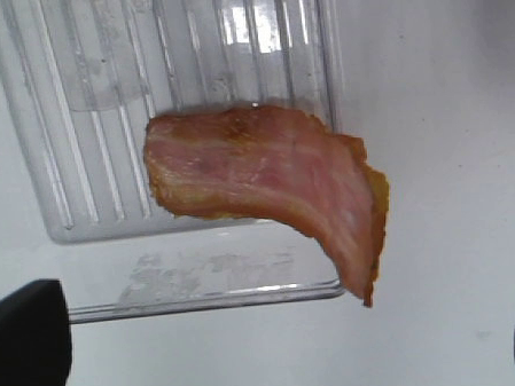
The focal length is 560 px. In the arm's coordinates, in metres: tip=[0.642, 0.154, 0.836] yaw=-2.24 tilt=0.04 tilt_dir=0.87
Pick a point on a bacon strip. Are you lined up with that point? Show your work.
Bacon strip: at (273, 187)
Where the gripper would land: (299, 165)
Offset right in the image: about -0.010 m
Offset up in the image: about -0.012 m
Image right, in the arm's axes = (cos(yaw), sin(yaw)) = (cos(-2.24), sin(-2.24)) = (-0.620, -0.784)
Image up, in the arm's axes = (-sin(yaw), cos(yaw)) = (0.784, -0.620)
Move = offset right * image right + offset up * image up = -0.010 * (-0.620, -0.784) + (-0.012) * (0.784, -0.620) = (-0.003, 0.015) m
Target = tip + move = (0.642, 0.154) + (-0.003, 0.015) = (0.639, 0.169) m
Distance to move = sqrt((-0.003)^2 + 0.015^2) = 0.015 m
Lined up (within 0.02 m)? 0.015 < 0.02, so yes
